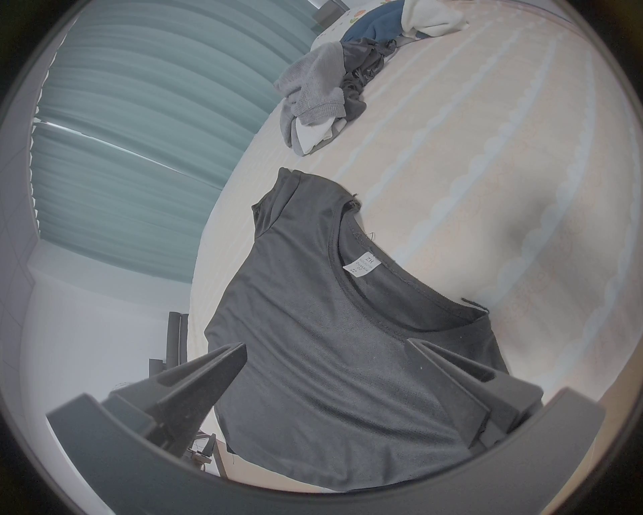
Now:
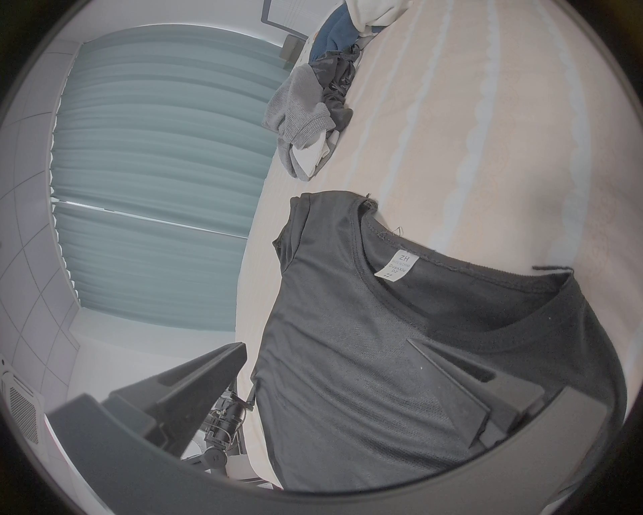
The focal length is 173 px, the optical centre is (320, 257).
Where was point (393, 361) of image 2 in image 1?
[341, 336]
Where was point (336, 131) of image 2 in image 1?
[344, 119]
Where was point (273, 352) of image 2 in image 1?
[233, 311]
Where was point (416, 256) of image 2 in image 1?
[379, 262]
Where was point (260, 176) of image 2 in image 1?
[251, 129]
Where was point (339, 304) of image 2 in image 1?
[306, 282]
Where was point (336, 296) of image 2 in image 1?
[305, 274]
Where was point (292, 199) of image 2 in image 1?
[282, 169]
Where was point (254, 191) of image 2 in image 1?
[241, 144]
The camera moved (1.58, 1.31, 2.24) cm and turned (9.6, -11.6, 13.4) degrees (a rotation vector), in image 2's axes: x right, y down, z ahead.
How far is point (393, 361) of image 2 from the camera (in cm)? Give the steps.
Same point in image 1: (341, 336)
Lens distortion: too large to triangulate
Estimated depth ≈ 11.6 cm
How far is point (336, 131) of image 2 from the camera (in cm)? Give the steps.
Same point in image 1: (344, 119)
Lens distortion: too large to triangulate
Estimated depth ≈ 25.2 cm
